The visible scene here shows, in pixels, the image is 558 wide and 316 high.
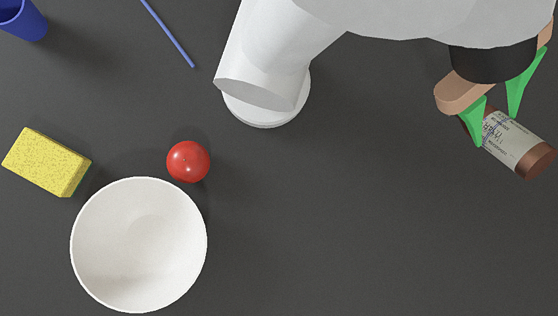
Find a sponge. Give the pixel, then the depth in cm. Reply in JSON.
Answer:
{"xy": [47, 162], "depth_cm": 59.1}

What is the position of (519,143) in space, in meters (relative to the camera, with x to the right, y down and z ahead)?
(0.281, -0.017, 0.482)

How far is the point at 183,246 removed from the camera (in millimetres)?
622

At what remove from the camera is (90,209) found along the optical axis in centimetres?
57.5

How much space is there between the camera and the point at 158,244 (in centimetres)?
62.3

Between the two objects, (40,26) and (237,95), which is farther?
(40,26)

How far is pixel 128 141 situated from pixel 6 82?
8.18 inches

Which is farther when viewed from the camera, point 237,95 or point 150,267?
point 150,267

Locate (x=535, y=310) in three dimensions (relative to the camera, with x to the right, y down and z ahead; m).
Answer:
(0.406, 0.241, 0.653)

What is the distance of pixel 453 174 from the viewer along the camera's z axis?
2.185ft

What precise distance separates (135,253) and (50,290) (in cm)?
13.4

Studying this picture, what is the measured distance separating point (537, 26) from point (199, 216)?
0.439 metres

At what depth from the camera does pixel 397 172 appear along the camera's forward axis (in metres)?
0.661

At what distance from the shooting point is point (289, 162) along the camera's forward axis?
65.2 centimetres

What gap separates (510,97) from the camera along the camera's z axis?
484mm

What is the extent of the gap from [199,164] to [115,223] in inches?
6.26

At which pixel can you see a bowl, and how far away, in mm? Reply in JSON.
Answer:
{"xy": [138, 244], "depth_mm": 622}

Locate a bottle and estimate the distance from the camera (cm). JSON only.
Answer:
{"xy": [513, 143], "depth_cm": 48.6}

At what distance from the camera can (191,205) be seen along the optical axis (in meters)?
0.586

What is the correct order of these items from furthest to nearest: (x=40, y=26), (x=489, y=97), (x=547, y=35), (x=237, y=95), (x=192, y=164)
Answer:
1. (x=489, y=97)
2. (x=40, y=26)
3. (x=192, y=164)
4. (x=237, y=95)
5. (x=547, y=35)
